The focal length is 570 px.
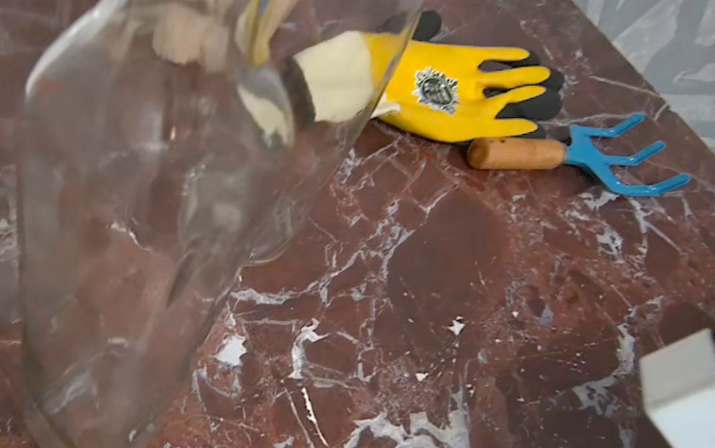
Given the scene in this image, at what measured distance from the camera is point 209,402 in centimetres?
28.8

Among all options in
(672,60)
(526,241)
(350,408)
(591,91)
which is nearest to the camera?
(350,408)

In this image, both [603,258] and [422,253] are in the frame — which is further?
[603,258]

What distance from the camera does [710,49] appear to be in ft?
2.516

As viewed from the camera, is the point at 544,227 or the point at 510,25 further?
the point at 510,25

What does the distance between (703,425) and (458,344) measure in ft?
0.694

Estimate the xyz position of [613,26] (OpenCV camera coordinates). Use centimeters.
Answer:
(28.0, -21.0, 83.2)

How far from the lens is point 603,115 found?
2.135ft

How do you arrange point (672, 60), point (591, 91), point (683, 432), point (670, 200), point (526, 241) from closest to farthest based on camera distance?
point (683, 432), point (526, 241), point (670, 200), point (591, 91), point (672, 60)

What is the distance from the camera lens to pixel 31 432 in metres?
0.232

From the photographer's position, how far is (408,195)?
45.9 cm

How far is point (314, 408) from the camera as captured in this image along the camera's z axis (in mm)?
317

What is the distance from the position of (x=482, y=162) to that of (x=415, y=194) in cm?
6.7

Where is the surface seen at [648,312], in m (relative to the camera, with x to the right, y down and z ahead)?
(0.203, 0.066, 0.500)

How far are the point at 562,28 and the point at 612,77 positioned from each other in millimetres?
72

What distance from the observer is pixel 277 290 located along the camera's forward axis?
1.157ft

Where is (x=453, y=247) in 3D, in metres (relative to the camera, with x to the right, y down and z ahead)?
(0.062, 0.018, 0.447)

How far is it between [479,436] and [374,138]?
22.3cm

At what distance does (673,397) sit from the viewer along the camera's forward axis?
0.189 m

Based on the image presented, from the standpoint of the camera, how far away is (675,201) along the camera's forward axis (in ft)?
2.010

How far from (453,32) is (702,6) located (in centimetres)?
29.6

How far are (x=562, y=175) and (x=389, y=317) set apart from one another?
247mm

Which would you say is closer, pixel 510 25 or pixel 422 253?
pixel 422 253
